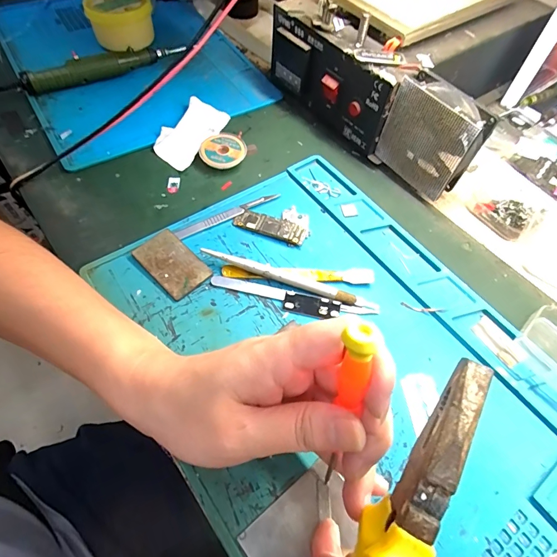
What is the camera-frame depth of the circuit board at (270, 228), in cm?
32.2
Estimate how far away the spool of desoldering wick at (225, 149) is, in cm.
35.9
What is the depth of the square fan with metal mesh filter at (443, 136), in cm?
32.7
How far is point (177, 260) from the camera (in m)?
0.290
